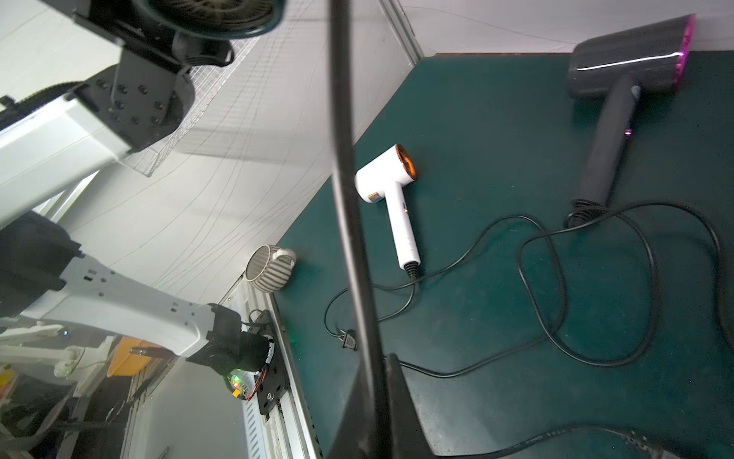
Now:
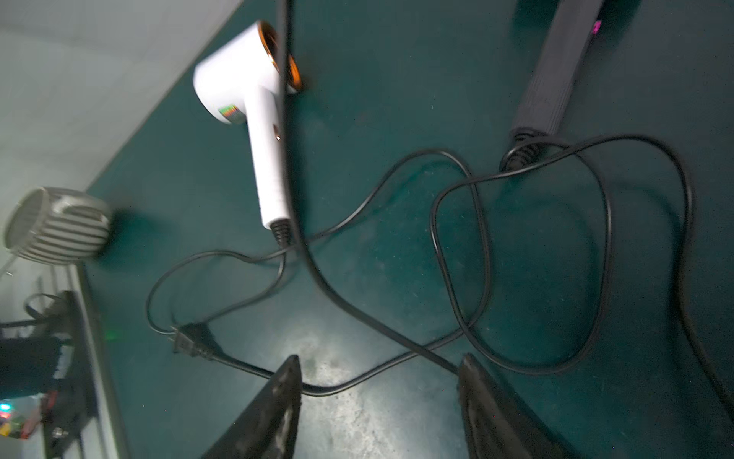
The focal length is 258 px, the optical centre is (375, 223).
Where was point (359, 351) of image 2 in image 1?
[469, 349]
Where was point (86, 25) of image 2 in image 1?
[292, 154]
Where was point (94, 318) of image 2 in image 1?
[283, 327]
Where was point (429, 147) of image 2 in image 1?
[513, 213]
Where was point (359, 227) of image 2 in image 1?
[464, 268]
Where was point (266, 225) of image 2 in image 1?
[401, 266]
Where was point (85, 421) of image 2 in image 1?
[283, 392]
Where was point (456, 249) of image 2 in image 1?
[538, 281]
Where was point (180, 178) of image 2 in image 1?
[334, 238]
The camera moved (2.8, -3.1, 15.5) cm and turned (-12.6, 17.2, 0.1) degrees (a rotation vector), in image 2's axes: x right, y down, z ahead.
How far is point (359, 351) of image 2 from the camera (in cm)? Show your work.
Same point in image 1: (469, 349)
Lens distortion: small, but non-square pixels can throw off triangulation
Estimated depth: about 22.6 cm
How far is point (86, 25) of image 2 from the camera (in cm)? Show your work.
Same point in image 1: (292, 154)
Lens distortion: small, but non-square pixels can throw off triangulation
Estimated depth: about 40.3 cm
